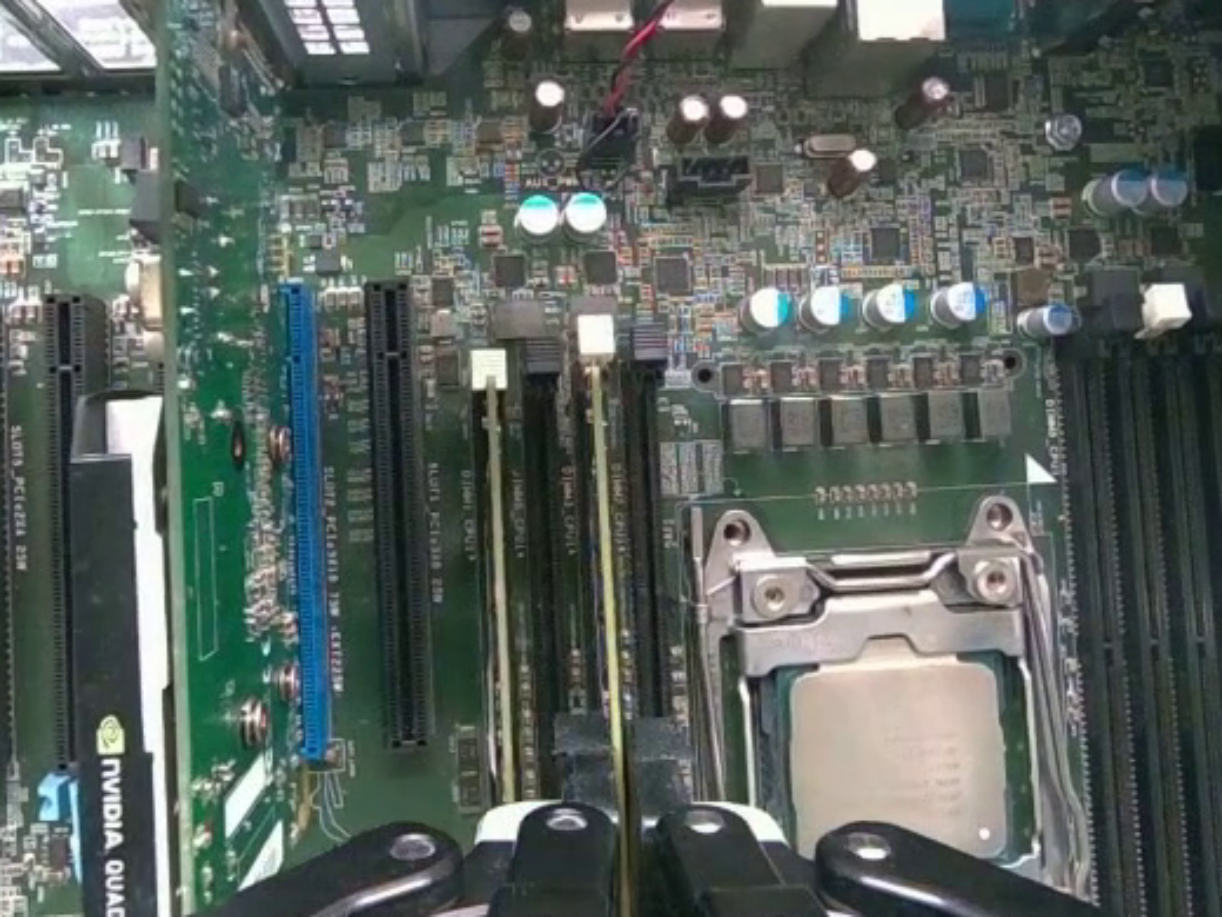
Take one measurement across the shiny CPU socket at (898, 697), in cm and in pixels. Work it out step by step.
Actual size ≈ 7.0 cm
Edge pixels: (727, 705), (1061, 690)
Size in the image = √((1061 - 727)² + (705 - 690)²) = 334 px
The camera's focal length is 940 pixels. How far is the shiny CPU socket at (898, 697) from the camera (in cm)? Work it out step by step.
Distance = focal length × actual size / size in the image = 940 × 7.0 / 334 = 19.7 cm
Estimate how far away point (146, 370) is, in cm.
18.5
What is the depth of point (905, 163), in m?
0.197
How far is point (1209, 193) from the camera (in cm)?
20.2
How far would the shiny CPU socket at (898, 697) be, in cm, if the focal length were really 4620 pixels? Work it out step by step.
Distance = focal length × actual size / size in the image = 4620 × 7.0 / 334 = 96.8 cm
